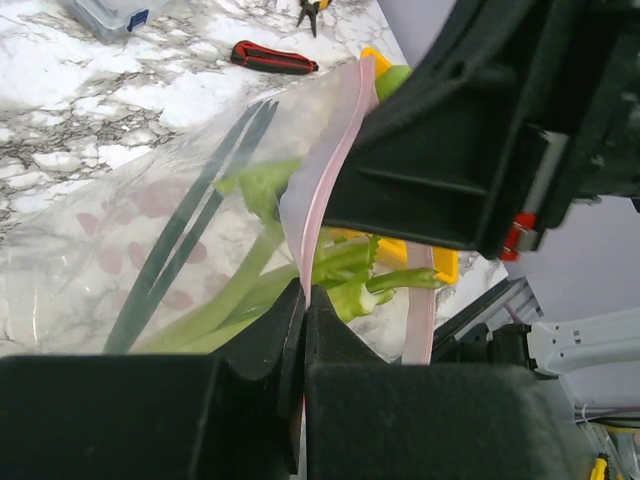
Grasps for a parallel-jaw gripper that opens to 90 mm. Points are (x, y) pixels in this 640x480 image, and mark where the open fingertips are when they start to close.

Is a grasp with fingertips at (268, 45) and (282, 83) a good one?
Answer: Yes

